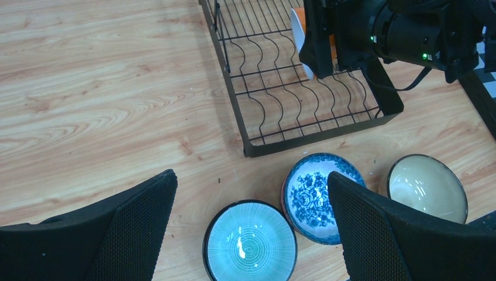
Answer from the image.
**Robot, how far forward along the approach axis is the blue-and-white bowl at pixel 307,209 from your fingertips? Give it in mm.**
~83 mm

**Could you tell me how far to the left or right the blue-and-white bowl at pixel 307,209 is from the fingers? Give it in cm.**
right: 7.9 cm

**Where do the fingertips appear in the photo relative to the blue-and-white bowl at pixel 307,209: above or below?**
above

